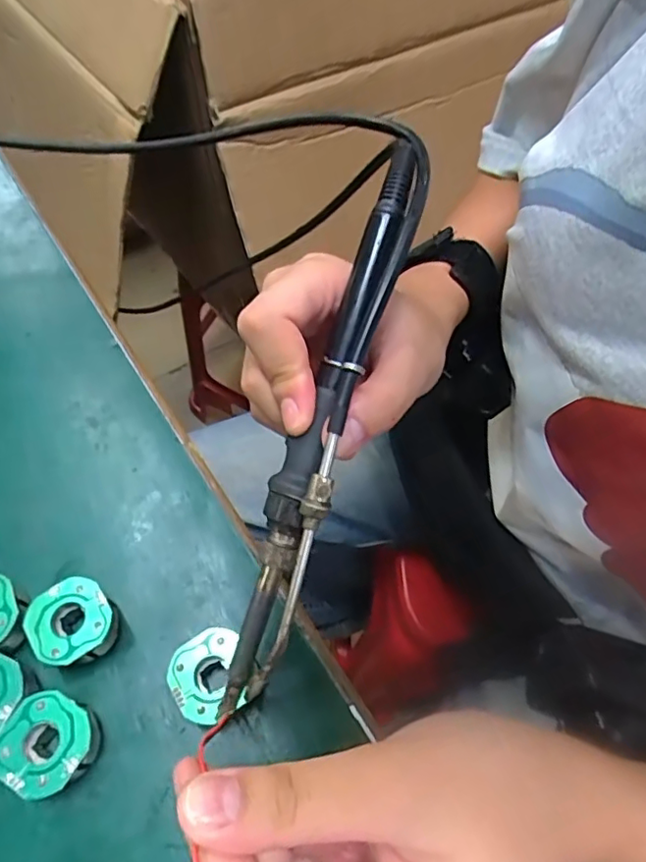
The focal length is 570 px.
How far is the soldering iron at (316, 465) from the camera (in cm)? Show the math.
Edges: (409, 144), (230, 716)
Actual span across the view ≈ 20.7 cm
Span in pixels = √((409 − 230)² + (716 − 144)²) = 599 px
Depth = focal length × actual span / span in pixels = 570 × 20.7 / 599 = 19.7 cm
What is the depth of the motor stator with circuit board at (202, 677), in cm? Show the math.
Edges: (213, 627), (189, 722)
Actual span across the view ≈ 3.8 cm
Span in pixels = √((213 − 189)² + (722 − 627)²) = 98 px
Depth = focal length × actual span / span in pixels = 570 × 3.8 / 98 = 22.1 cm
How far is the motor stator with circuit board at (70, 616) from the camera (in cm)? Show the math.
Edges: (22, 621), (119, 621)
Actual span across the view ≈ 3.8 cm
Span in pixels = 119 − 22 = 97 px
Depth = focal length × actual span / span in pixels = 570 × 3.8 / 97 = 22.3 cm
